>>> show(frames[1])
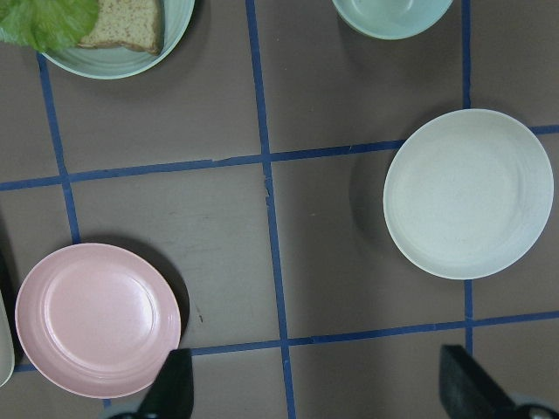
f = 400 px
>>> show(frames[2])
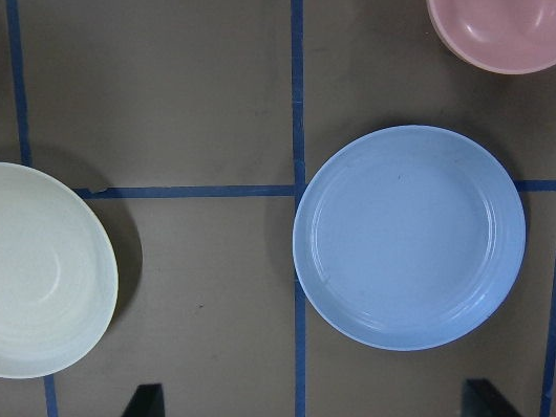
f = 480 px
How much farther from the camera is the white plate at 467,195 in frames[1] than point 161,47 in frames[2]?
68 millimeters

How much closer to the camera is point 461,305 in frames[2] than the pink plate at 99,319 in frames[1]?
73 millimeters

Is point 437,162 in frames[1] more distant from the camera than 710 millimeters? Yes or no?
no

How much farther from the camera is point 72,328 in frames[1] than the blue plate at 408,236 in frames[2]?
79 millimeters

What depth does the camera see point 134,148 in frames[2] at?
around 438 millimeters

